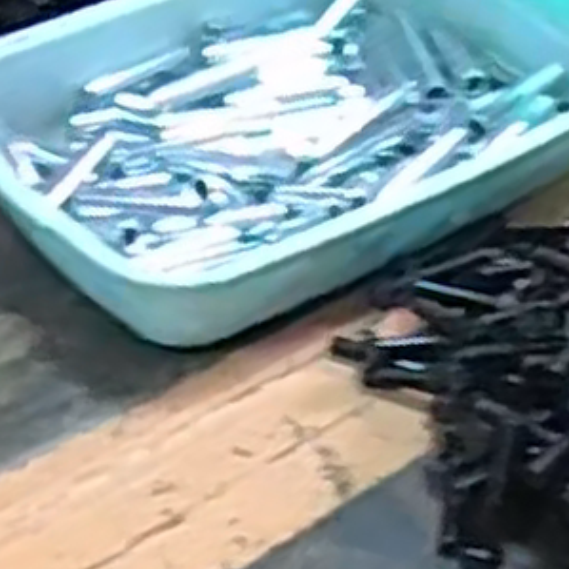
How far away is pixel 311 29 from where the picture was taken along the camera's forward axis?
0.84 meters

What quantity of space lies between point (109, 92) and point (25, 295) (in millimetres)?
158

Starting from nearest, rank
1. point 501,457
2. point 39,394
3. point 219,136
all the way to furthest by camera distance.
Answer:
point 501,457 < point 39,394 < point 219,136

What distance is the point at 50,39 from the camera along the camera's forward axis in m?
0.75

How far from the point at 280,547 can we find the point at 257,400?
88 millimetres

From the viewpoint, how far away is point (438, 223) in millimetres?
675

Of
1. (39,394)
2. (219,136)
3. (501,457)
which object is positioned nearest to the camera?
(501,457)

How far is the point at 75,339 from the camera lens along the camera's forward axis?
64.9 centimetres

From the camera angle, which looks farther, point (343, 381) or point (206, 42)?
point (206, 42)

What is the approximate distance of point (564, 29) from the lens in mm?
774

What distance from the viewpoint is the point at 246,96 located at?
30.32 inches

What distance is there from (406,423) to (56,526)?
161 mm

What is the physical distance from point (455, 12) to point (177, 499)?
0.39 meters

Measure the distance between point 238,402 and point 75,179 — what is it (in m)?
0.17

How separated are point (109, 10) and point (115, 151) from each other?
9.6 centimetres

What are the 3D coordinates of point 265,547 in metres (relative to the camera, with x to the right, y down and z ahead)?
(-0.008, 0.107, 0.545)

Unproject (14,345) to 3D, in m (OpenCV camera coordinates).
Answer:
(-0.130, 0.029, 0.650)

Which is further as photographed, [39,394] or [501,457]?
[39,394]

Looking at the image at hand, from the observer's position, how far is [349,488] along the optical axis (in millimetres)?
574

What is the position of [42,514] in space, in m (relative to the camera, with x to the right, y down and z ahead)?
(-0.100, 0.095, 0.557)

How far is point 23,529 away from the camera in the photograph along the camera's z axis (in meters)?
0.55

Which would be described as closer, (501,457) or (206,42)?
(501,457)

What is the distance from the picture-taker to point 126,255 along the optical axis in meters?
0.63
